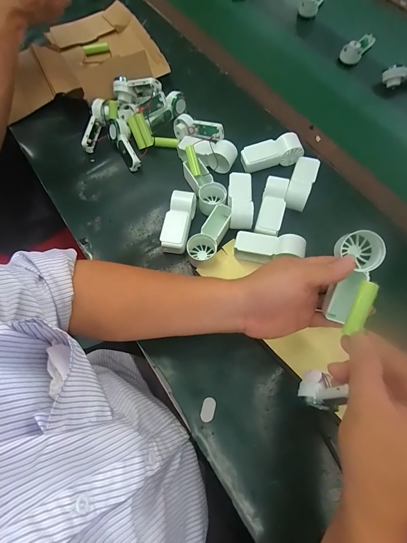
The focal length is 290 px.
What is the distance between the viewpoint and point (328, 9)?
2.210ft

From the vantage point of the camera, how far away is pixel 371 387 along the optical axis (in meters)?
0.214

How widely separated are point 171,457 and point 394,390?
231mm

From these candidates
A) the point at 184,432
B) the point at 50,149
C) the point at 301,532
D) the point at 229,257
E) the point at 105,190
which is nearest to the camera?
the point at 301,532

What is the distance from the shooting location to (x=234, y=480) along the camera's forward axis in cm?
31.2

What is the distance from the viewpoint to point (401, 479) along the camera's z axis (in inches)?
7.51

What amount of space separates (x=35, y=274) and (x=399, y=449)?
33.6 centimetres

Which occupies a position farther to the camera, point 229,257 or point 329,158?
point 329,158

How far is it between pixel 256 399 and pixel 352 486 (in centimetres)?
14.6

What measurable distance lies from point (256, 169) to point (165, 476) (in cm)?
42.4

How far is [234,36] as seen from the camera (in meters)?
0.726

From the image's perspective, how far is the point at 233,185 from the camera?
0.433 meters

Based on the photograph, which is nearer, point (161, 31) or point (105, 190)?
point (105, 190)

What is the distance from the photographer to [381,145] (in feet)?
1.781

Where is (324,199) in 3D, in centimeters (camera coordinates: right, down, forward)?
(18.7, -11.1, 45.3)

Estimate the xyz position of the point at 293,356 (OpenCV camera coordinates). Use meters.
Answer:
(0.109, 0.104, 0.354)

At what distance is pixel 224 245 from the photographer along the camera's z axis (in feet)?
1.375

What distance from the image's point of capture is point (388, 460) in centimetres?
19.5

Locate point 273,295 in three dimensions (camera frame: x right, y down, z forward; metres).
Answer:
(0.063, 0.022, 0.265)

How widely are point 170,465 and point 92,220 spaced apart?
34.1 centimetres

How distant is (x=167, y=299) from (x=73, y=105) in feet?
1.452

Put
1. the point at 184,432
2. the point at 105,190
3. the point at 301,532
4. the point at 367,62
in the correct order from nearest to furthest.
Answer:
the point at 301,532
the point at 184,432
the point at 105,190
the point at 367,62

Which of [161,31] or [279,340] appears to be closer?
[279,340]
